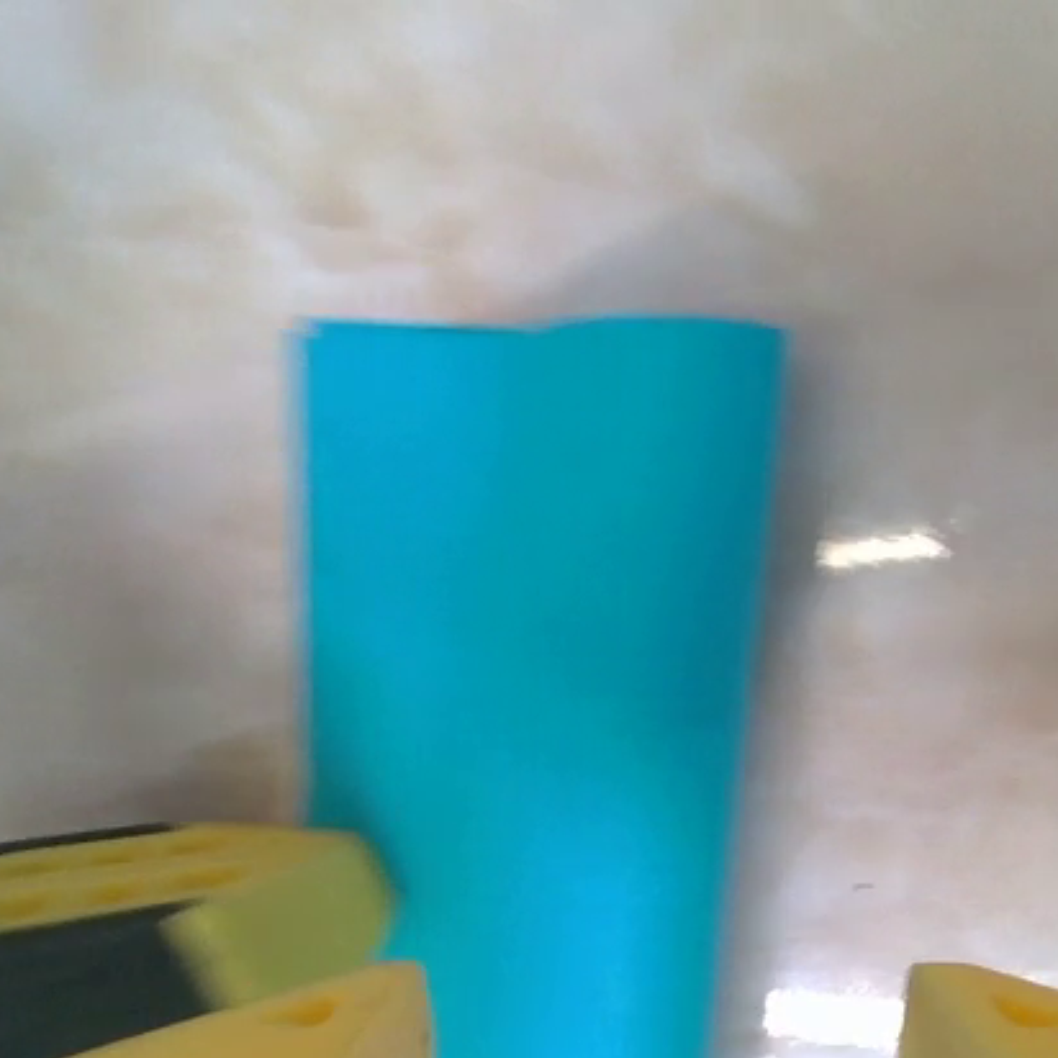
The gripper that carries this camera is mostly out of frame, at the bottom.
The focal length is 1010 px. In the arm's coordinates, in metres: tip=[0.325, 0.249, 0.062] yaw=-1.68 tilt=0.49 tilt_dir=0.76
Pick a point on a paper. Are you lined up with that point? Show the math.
Paper: pixel (535, 720)
Going straight down, the gripper lands at: (814, 822)
Error right in the picture: about -0.040 m
Error up in the picture: about 0.013 m
Picture right, in the arm's axes = (cos(yaw), sin(yaw)) = (cos(-1.68), sin(-1.68)) = (-0.109, -0.994)
Picture up, in the arm's axes = (-sin(yaw), cos(yaw)) = (0.994, -0.109)
Move = error right * picture right + error up * picture up = -0.040 * (-0.109, -0.994) + 0.013 * (0.994, -0.109) = (0.017, 0.038) m
Target = tip + move = (0.325, 0.249) + (0.017, 0.038) = (0.342, 0.287) m
Distance to move = sqrt(0.017^2 + 0.038^2) = 0.042 m
Lined up (within 0.02 m)? 0.042 >= 0.02, so no
